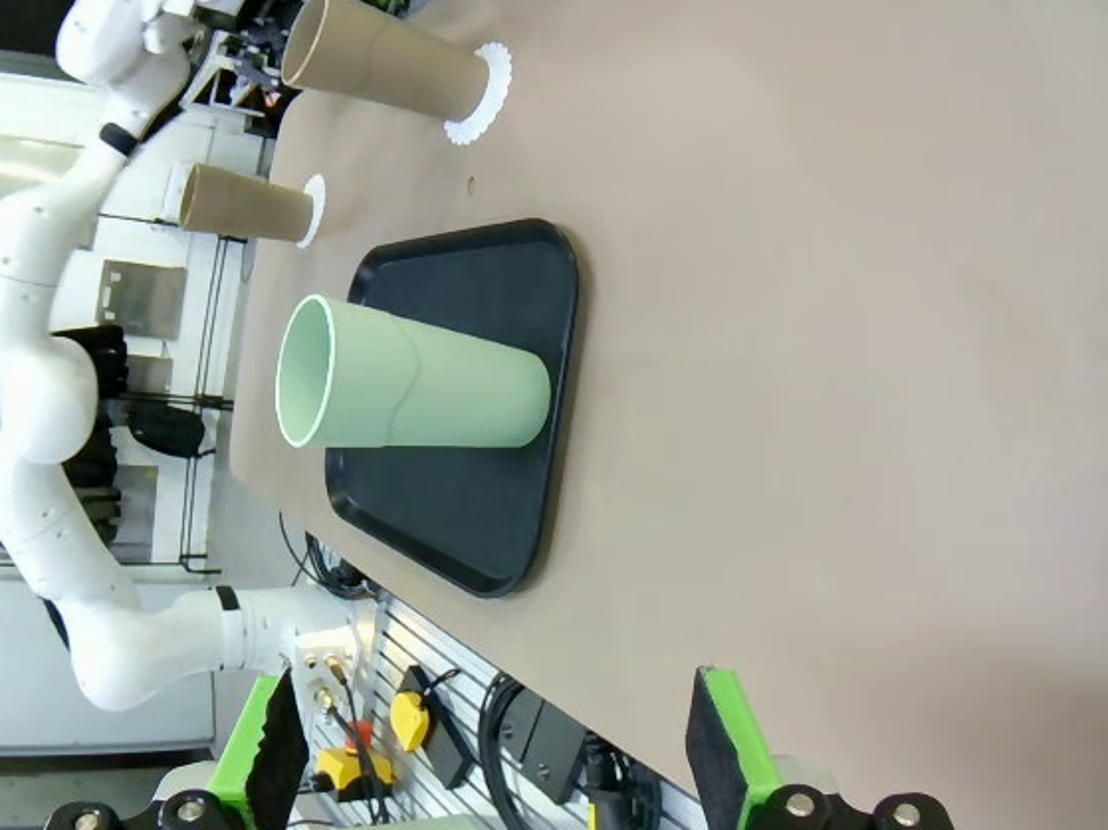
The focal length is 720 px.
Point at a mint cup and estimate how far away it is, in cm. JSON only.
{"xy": [369, 377], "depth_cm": 37.7}
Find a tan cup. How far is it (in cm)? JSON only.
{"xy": [351, 50], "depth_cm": 46.5}
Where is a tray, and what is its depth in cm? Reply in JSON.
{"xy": [458, 510], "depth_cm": 54.8}
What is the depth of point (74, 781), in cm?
469.8
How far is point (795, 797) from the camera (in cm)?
9.9
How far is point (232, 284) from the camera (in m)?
4.069
